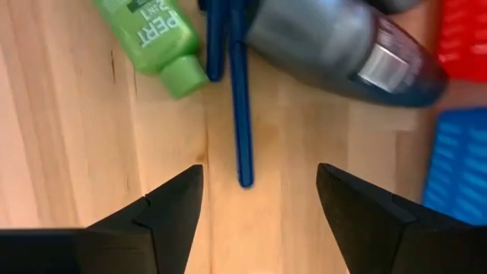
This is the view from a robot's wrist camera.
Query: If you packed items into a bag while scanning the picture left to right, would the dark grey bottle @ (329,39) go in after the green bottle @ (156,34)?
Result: Yes.
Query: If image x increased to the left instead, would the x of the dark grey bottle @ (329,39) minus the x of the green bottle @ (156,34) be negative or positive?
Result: Negative.
